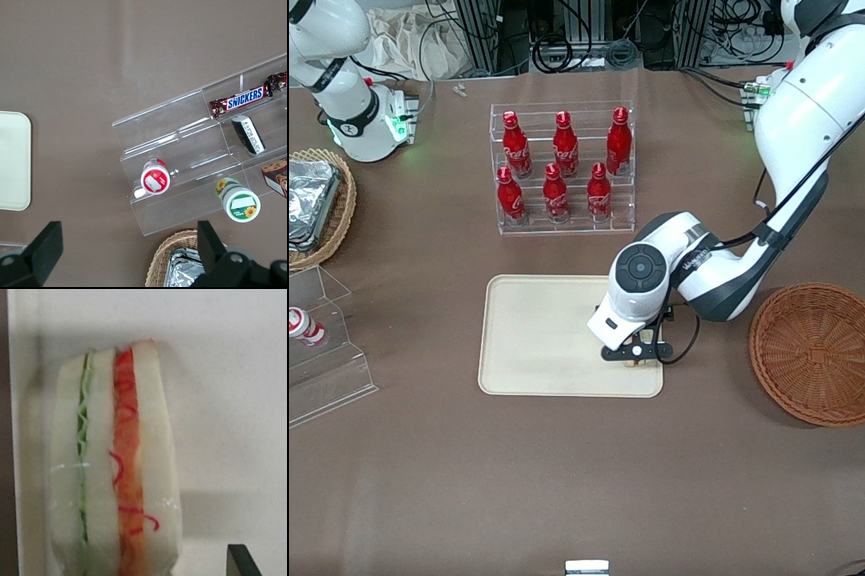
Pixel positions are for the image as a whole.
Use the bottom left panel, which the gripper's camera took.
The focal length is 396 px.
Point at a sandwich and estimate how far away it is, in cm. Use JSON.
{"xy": [112, 486], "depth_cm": 14.5}
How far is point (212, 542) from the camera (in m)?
0.23
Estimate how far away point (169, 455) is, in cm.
15.4
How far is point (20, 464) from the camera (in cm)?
21.2
